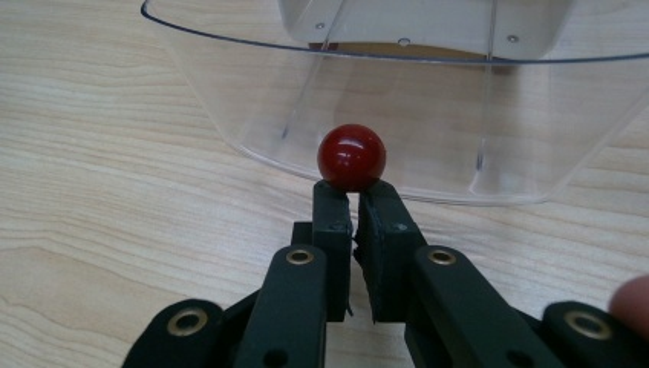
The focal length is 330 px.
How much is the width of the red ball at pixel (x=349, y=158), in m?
Looks like 0.019 metres.
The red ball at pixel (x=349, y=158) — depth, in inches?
Depth: 3.7 inches.
